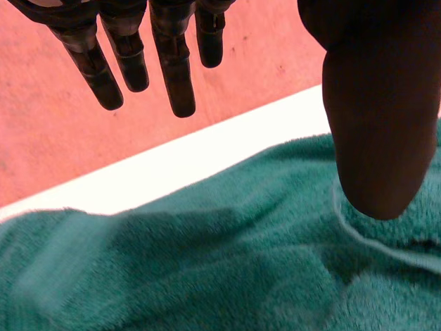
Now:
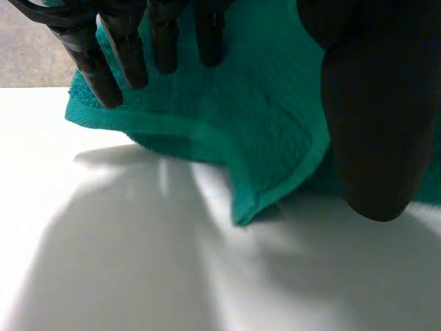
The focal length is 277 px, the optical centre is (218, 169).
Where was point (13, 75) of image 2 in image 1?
[47, 176]
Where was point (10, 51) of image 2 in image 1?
[40, 156]
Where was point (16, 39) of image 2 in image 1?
[42, 143]
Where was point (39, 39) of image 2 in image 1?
[62, 135]
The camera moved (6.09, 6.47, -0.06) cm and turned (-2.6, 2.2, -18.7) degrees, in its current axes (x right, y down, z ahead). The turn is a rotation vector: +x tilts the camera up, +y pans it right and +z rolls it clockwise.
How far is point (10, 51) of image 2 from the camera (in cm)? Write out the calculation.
Same point in image 1: (40, 156)
Lens distortion: small
With the camera's turn undone = (40, 156) rotated by (2.6, -2.2, 18.7) degrees = (39, 83)
Disparity in y = 83 − 51 = 32 px
Pixels from centre = 83 − 169 = -86 px
Depth = (focal length × move down − pixels from centre × move ahead) ÷ disparity = (277 × 6.47 − (-86) × (-0.06)) ÷ 32 = (1792.19 − 5.16) ÷ 32 = 1787.03 ÷ 32 = 55.8 cm
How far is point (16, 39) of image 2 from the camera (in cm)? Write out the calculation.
Same point in image 1: (42, 143)
Lens distortion: small
With the camera's turn undone = (42, 143) rotated by (2.6, -2.2, 18.7) degrees = (46, 71)
Disparity in y = 71 − 39 = 32 px
Pixels from centre = 71 − 169 = -98 px
Depth = (focal length × move down − pixels from centre × move ahead) ÷ disparity = (277 × 6.47 − (-98) × (-0.06)) ÷ 32 = (1792.19 − 5.88) ÷ 32 = 1786.31 ÷ 32 = 55.8 cm
